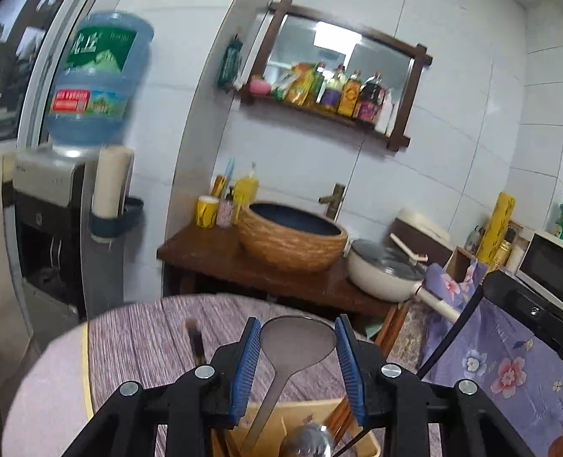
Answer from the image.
Estimate the camera's range to the purple striped cloth seen at (148,344). Roughly is fine.
Answer:
about 37cm
In terms of distance to the camera, which is greater: the metal ladle seen at (296,344) or the round metal spoon bowl seen at (307,446)?
Answer:
the round metal spoon bowl
Quick one: depth of the spot at pixel (155,120)? Roughly is fine.
Answer:
about 68cm
Depth check: is the spot at pixel (454,203) in front of the spot at pixel (152,220) from the camera's point of view?
Answer:
no
What's the camera depth reading for the spot at pixel (391,220)? Roughly is fine.
Answer:
about 114cm
How far back from the lens is the spot at pixel (452,98)? Roughly is fine.
Answer:
about 95cm
Calculate the distance from the purple striped cloth seen at (148,344) to the round metal spoon bowl seen at (307,446). Roughly is fine.
Answer:
about 33cm
Is the spot at pixel (418,278) in excess of 120cm from the lens?
Answer:
no
